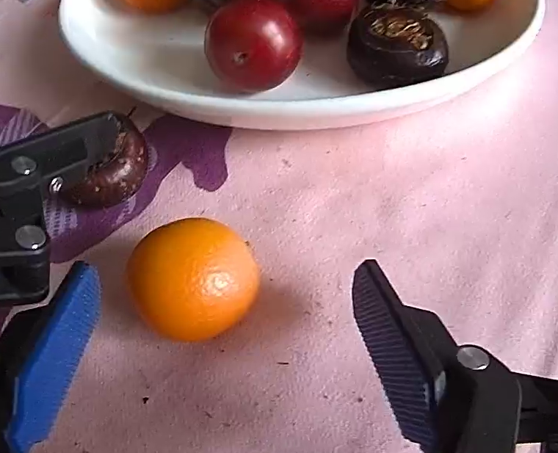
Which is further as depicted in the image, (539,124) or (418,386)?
(539,124)

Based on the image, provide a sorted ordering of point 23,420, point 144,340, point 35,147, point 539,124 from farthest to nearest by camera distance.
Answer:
point 539,124
point 144,340
point 35,147
point 23,420

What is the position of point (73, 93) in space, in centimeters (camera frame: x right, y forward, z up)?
(-10.5, 20.7, 6.6)

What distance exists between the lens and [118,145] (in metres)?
0.15

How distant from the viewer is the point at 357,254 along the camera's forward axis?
0.15 m

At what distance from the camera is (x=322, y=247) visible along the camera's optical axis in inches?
6.00

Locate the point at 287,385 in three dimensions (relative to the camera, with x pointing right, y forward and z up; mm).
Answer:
(3, 128, -47)

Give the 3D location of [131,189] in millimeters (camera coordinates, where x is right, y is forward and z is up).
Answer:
(-55, 164, 13)

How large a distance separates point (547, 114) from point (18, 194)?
205 mm

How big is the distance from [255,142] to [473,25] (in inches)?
5.03

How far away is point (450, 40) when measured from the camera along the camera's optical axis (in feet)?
0.64

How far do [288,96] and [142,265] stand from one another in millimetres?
98

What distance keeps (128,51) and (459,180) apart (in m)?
0.16

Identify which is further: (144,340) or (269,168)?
(269,168)

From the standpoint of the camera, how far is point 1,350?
0.247 ft

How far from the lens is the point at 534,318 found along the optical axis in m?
0.13

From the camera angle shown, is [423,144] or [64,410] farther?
[423,144]

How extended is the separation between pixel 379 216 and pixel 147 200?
0.285ft

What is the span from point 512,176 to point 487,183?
0.039 feet

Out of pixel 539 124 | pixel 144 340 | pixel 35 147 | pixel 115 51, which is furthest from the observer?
pixel 115 51

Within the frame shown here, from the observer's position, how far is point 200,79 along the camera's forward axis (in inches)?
7.43

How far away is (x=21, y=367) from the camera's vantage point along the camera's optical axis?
0.233 ft

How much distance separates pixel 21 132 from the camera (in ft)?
0.64
